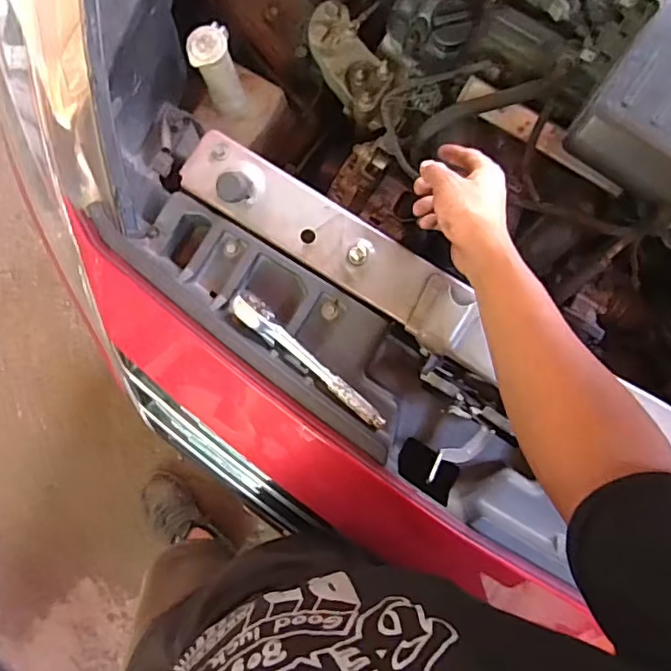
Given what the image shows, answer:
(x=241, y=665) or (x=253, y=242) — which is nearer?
(x=241, y=665)

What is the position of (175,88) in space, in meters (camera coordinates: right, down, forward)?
(-0.195, -0.301, 0.684)

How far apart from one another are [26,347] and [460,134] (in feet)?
3.768

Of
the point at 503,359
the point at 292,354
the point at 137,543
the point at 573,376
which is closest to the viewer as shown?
the point at 573,376

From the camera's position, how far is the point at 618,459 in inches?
15.18

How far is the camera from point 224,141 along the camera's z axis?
0.588 m

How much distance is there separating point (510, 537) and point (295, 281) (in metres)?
0.327

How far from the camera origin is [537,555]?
502 mm

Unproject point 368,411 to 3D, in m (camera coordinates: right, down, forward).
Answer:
(0.032, 0.075, 0.557)

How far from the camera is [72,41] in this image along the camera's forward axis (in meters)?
0.559

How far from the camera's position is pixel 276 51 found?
2.572 ft

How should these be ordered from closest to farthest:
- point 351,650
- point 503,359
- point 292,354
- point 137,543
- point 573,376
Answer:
point 351,650 → point 573,376 → point 503,359 → point 292,354 → point 137,543

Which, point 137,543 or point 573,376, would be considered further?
point 137,543

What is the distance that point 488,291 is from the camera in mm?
473

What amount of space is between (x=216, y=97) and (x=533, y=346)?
498mm

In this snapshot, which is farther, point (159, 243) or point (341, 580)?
point (159, 243)

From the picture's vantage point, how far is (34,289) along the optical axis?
1.336 meters

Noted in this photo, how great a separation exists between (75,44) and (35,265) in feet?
3.023

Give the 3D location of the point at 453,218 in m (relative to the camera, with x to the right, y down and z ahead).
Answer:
(0.104, -0.103, 0.492)

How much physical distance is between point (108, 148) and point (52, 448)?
960mm

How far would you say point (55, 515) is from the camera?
1277 millimetres

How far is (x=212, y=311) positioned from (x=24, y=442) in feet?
3.264

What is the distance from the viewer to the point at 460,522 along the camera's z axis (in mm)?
533
